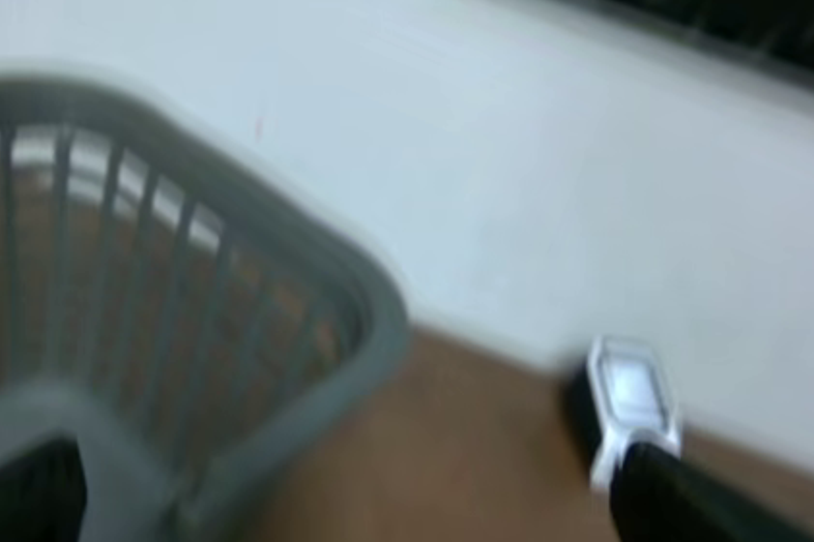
Question: If I wanted my jaws lined up with the grey slotted basket at x=16, y=275, how far would I slide sideways? A rough figure will do. Tell me briefly.
Answer: Around 0.24m left.

Question: how far do the fingers have to go forward to get to the grey slotted basket at x=16, y=275
A rough figure will do. Tell me briefly.
Answer: Close to 0.33m.

